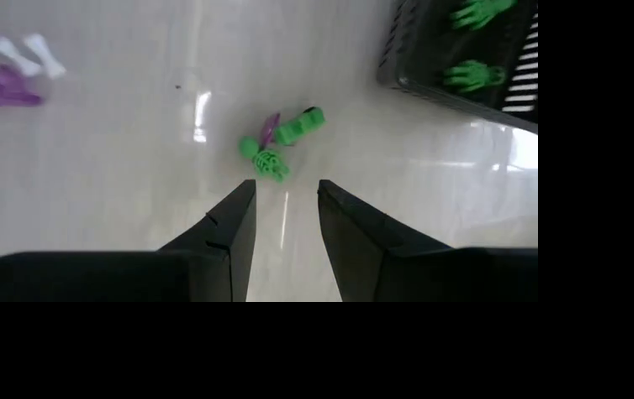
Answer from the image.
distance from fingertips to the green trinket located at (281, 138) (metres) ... 0.049
